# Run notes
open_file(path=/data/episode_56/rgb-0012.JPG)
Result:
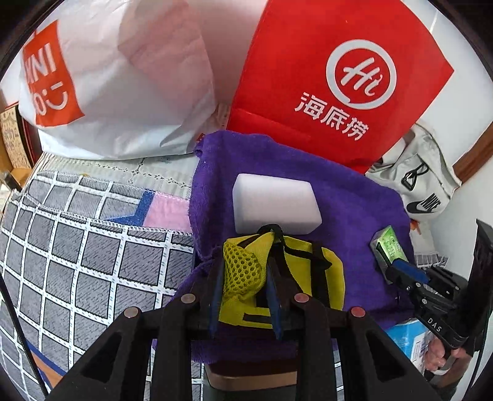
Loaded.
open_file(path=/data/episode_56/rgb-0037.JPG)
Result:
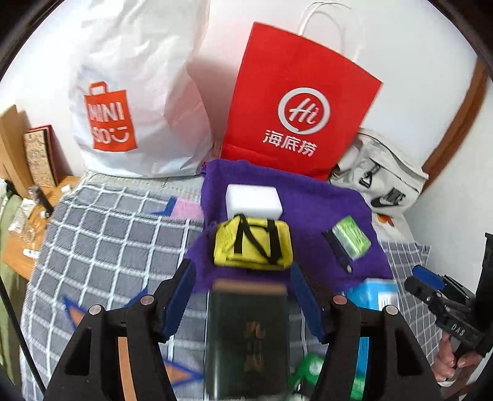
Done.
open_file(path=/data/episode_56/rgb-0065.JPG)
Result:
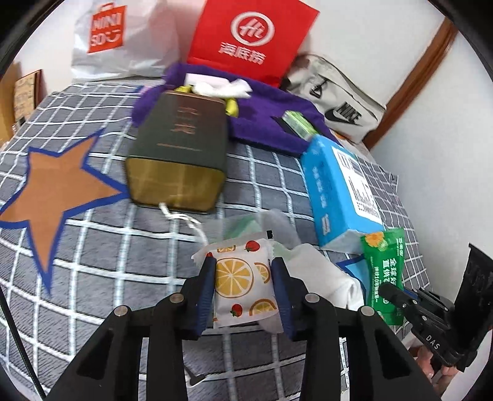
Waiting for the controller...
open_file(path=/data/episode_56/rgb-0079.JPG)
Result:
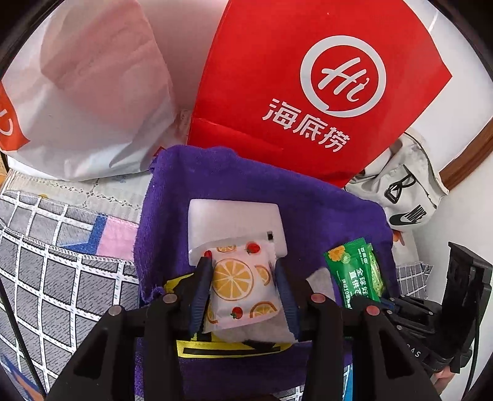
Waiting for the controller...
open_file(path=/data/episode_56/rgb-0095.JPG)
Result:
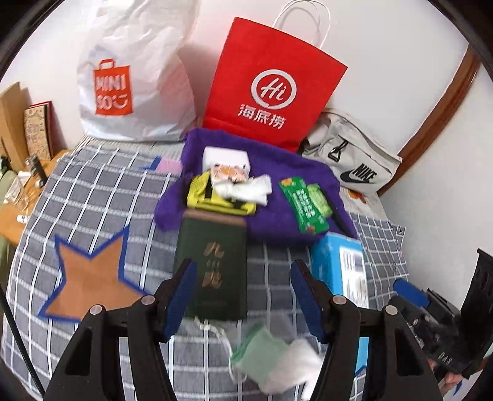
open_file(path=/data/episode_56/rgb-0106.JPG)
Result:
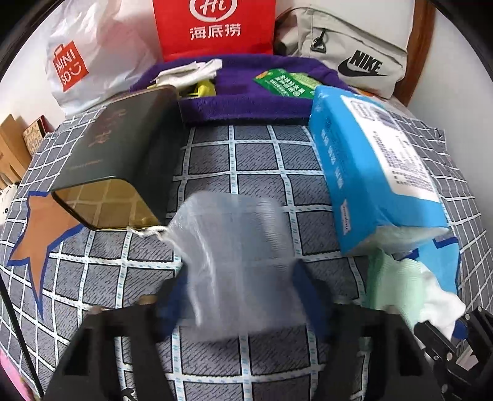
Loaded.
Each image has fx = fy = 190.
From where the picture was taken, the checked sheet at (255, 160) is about 165 millimeters away.
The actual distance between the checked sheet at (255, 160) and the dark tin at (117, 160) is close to 116 millimeters.
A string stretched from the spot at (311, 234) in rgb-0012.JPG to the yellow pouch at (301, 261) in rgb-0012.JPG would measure 72 millimeters.
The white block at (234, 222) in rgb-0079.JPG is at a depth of 148 millimeters.
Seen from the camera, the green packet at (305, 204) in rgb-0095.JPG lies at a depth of 352 millimeters.
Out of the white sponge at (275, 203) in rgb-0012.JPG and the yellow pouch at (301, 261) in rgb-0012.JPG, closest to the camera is the yellow pouch.
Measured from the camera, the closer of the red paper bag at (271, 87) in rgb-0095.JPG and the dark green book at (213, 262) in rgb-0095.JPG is the dark green book.
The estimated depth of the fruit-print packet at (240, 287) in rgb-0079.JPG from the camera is 111 millimeters.
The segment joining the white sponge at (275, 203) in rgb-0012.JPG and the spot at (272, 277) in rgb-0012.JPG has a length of 84 millimeters.
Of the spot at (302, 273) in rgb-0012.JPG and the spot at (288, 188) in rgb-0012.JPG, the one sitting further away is the spot at (288, 188) in rgb-0012.JPG.
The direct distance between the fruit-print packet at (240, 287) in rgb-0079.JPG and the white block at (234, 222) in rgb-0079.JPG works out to 54 millimeters.
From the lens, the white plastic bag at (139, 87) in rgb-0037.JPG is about 146 millimeters away.
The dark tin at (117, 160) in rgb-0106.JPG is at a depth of 83 millimeters.
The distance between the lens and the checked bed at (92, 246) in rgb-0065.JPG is 117 millimeters.
